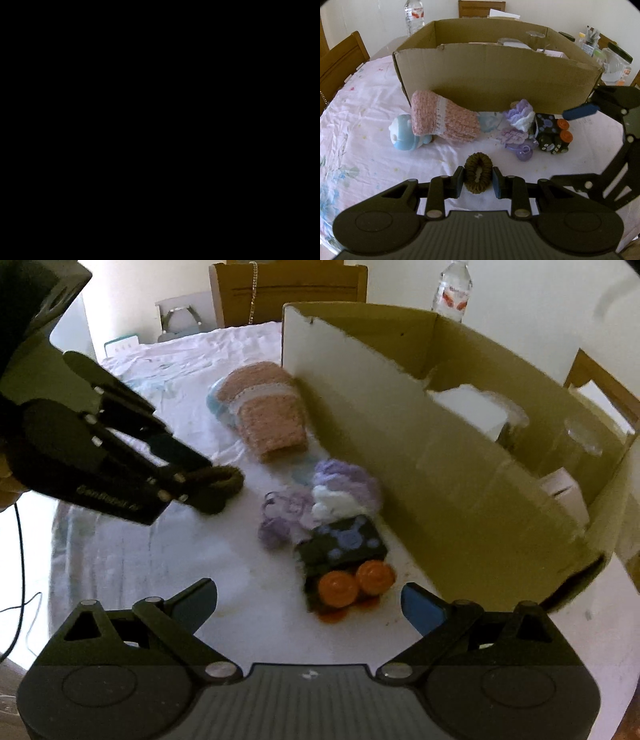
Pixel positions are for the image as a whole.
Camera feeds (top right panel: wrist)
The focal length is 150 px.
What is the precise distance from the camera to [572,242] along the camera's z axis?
34 millimetres

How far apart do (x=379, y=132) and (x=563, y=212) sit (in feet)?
0.799

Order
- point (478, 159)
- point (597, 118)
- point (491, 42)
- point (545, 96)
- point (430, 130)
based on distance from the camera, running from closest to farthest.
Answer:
point (430, 130), point (478, 159), point (545, 96), point (597, 118), point (491, 42)

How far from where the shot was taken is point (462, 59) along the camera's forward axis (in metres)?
0.150

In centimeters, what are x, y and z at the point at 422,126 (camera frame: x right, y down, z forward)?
(-5.4, -0.8, 13.5)

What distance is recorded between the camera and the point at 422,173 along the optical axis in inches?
6.42

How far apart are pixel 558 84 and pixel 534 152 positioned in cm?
10.0

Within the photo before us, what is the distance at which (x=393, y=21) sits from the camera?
90.4 cm

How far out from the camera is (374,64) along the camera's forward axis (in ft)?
1.130

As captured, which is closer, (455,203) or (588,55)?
(455,203)

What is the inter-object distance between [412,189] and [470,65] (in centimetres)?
13.9

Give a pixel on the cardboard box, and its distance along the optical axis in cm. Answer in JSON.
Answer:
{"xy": [496, 79], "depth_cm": 17.4}

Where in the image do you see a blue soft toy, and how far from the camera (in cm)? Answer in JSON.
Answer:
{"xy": [404, 132], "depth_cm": 14.8}

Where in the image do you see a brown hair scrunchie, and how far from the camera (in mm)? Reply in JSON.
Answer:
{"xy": [478, 172], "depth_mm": 163}

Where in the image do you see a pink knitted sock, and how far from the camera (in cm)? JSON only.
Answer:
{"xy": [444, 118], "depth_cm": 14.9}

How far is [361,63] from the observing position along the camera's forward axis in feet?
1.406

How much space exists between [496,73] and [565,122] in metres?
0.115

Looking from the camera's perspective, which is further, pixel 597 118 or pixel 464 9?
pixel 464 9

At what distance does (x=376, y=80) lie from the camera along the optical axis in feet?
0.929

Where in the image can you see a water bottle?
(413, 16)

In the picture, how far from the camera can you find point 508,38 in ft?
0.809

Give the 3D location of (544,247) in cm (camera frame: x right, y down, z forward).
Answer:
(2.2, 3.8, 3.6)
